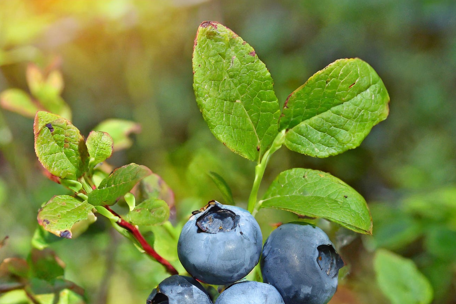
What is the real-world size of the green leaf at pixel (234, 91) at its longest? Answer in centimeters.
Roughly 1.7 centimetres.
Estimate depth: the blueberry at pixel (301, 265). Answer in centimeters.
Roughly 8.4 centimetres.
Looking at the thin twig at pixel (143, 242), how wide is it? Answer in centimeters.
Roughly 0.1 centimetres.
What's the green leaf at pixel (234, 91)'s width? Answer in centimeters.
Roughly 0.9 centimetres.
What distance separates the green leaf at pixel (234, 91) from the camera? Answer in centimeters.
Roughly 8.5 centimetres.
